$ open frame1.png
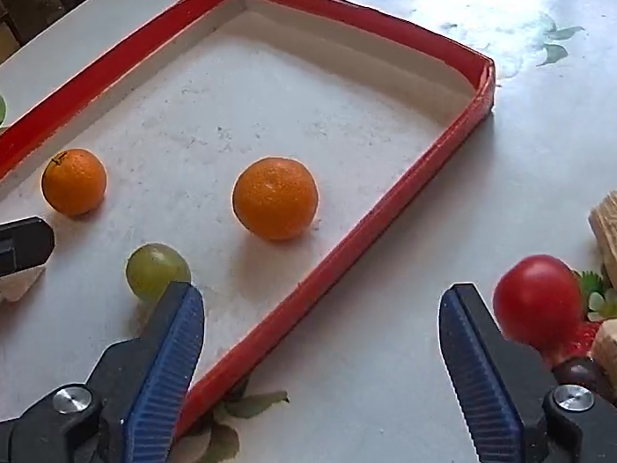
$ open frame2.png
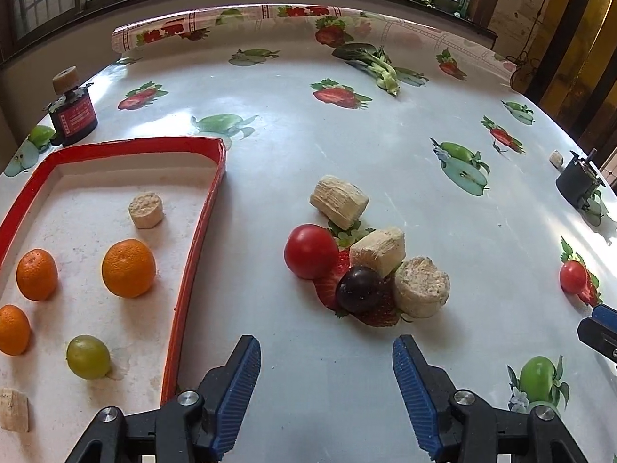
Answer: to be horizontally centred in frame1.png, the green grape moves right.
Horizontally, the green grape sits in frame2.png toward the left.
